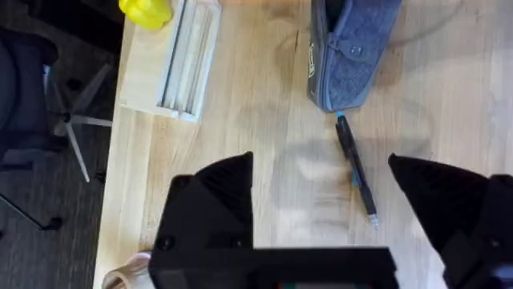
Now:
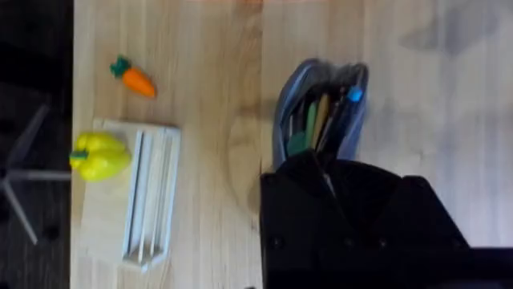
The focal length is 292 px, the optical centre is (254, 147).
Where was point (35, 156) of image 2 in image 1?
[95, 110]
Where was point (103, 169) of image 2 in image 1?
[147, 9]
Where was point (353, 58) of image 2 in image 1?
out of view
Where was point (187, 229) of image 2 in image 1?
[219, 98]
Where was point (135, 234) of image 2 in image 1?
[170, 90]
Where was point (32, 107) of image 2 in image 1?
[98, 65]
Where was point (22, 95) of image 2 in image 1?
[90, 55]
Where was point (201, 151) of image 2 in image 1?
[240, 23]
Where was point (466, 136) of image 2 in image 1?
out of view
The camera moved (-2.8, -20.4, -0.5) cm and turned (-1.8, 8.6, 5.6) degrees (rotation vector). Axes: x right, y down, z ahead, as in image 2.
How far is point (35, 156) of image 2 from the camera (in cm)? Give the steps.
Match in image 1: (95, 110)
Lens distortion: small
Without the rotation = (95, 110) rotated by (1.8, -8.6, -5.6) degrees = (28, 116)
Disparity in y = 116 − 156 = -40 px
Pixels from centre = 116 − 147 = -31 px
Depth = (focal length × move down − pixels from centre × move ahead) ÷ disparity = (292 × (-20.4) − (-31) × (-0.5)) ÷ (-40) = (-5956.8 − 15.5) ÷ (-40) = -5972.3 ÷ (-40) = 149.3 cm
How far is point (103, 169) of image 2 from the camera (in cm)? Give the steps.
Match in image 1: (147, 9)
Lens distortion: small
Without the rotation = (147, 9) rotated by (1.8, -8.6, -5.6) degrees = (77, 1)
Disparity in y = 1 − 169 = -168 px
Pixels from centre = 1 − 147 = -146 px
Depth = (focal length × move down − pixels from centre × move ahead) ÷ disparity = (292 × (-20.4) − (-146) × (-0.5)) ÷ (-168) = (-5956.8 − 73) ÷ (-168) = -6029.8 ÷ (-168) = 35.9 cm
